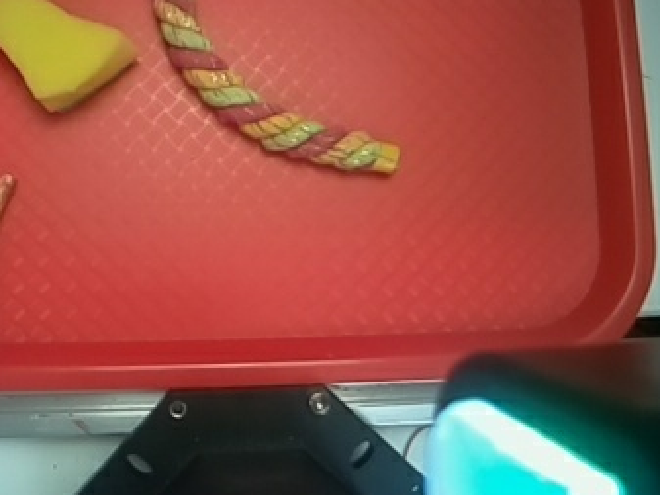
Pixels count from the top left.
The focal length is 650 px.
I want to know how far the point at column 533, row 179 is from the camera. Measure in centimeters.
Approximately 31.0 cm.
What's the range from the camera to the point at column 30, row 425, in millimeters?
263 mm.
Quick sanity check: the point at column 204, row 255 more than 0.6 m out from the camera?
no
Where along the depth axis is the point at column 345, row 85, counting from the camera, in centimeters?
I'd estimate 29.2 cm.
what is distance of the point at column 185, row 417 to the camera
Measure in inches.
Looks like 10.1 in.
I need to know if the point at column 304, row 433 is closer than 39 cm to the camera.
yes
